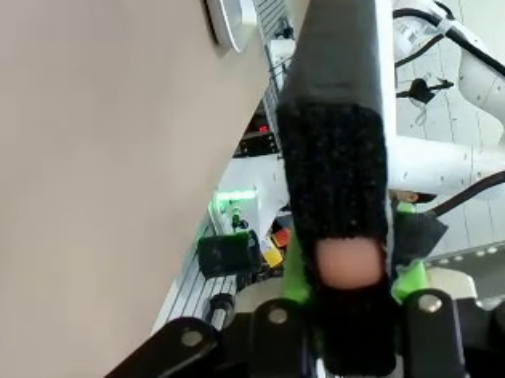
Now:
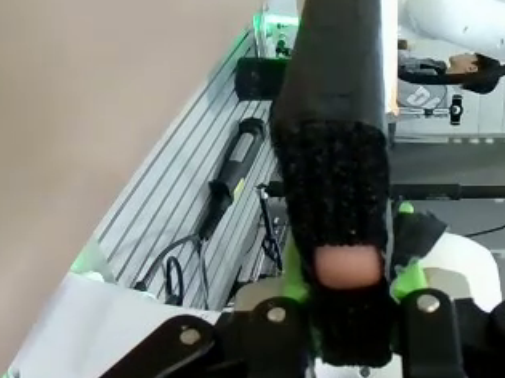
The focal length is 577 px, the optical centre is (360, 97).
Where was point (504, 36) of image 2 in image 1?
[443, 172]
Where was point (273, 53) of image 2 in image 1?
[230, 229]
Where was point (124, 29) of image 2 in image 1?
[99, 258]
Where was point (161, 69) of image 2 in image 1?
[135, 283]
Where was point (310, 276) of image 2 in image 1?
on the gripper
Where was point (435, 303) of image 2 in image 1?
on the gripper
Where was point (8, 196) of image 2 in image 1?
out of view
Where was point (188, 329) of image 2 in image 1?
on the gripper
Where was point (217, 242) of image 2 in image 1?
out of view
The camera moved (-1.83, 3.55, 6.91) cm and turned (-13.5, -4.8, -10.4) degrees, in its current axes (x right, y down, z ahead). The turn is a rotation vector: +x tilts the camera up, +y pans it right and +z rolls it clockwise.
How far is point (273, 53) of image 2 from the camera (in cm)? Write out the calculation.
Match in image 1: (230, 229)
Lens distortion: too large to triangulate
Depth by eye ≈ 110.2 cm
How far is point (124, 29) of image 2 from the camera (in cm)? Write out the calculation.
Match in image 1: (99, 258)
Lens distortion: too large to triangulate
Depth by eye ≈ 36.4 cm
